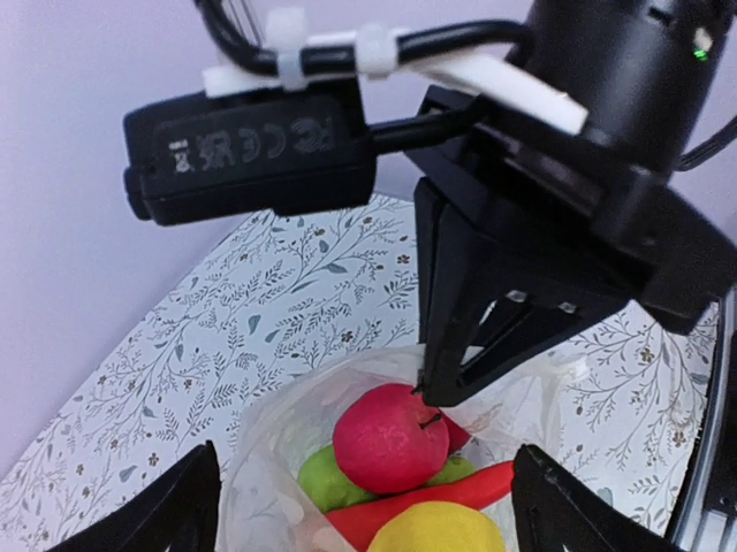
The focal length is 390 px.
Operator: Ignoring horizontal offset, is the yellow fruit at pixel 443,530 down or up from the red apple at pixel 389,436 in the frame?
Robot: down
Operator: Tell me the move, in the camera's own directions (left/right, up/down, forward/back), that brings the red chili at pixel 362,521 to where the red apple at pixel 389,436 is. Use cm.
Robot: right 1.6 cm, up 5.8 cm, forward 0.7 cm
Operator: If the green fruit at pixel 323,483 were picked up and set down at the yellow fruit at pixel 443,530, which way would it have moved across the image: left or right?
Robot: right
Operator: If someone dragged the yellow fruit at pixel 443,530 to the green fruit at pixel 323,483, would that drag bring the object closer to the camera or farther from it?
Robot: farther
